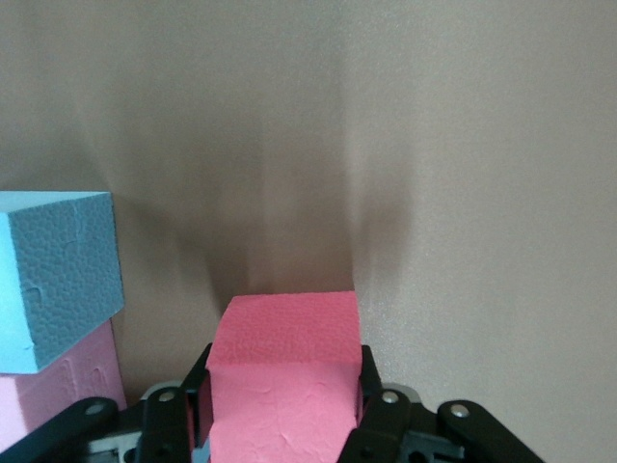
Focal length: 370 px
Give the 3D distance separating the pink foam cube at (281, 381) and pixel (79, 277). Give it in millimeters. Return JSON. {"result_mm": 98}
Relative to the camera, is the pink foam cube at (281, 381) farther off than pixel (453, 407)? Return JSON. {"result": true}
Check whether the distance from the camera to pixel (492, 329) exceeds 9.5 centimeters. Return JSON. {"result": true}
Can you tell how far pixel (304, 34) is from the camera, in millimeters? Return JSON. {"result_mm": 157}
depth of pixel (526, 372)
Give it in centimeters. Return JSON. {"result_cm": 18.8}
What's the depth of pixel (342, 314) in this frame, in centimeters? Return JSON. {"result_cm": 15.2}
